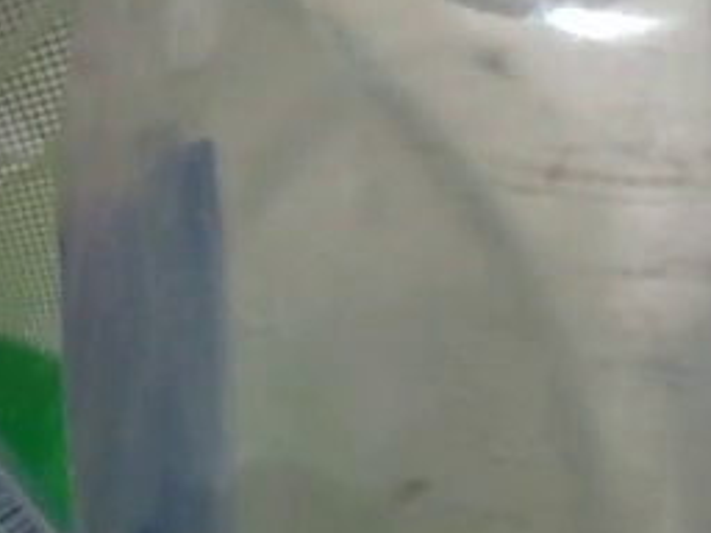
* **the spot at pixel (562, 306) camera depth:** 61 mm
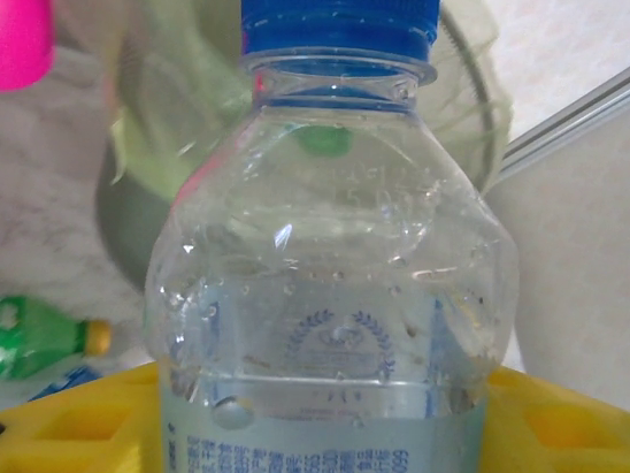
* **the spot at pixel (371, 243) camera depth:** 64 mm
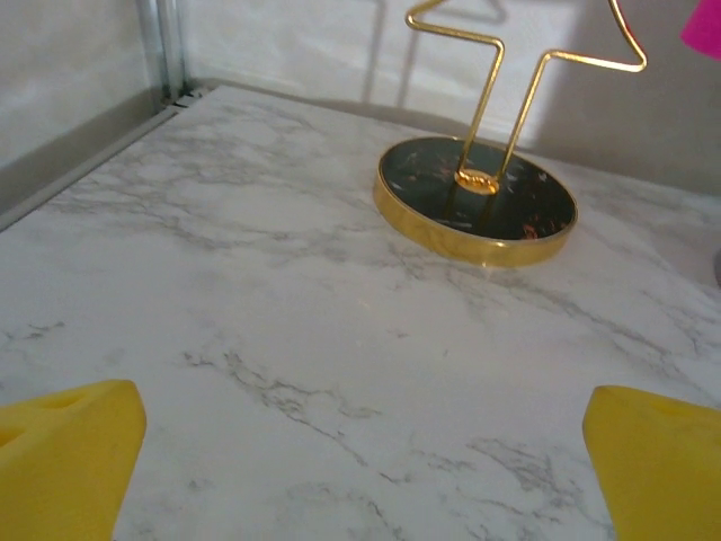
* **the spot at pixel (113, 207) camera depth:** 289 mm
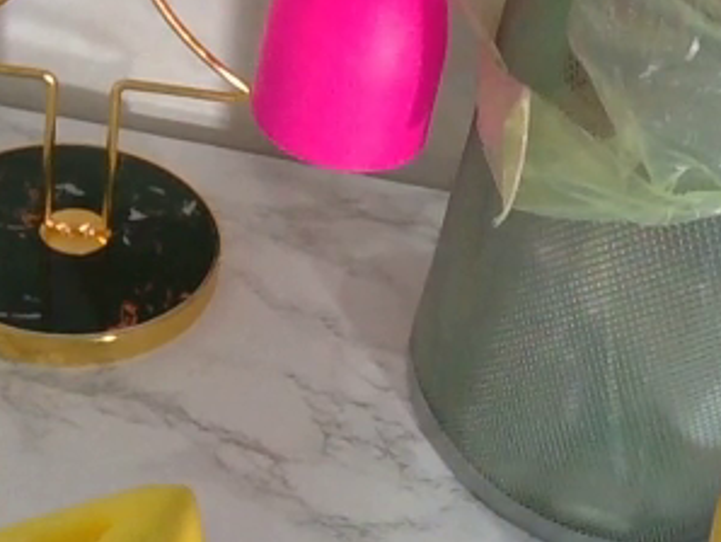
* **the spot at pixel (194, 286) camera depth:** 513 mm
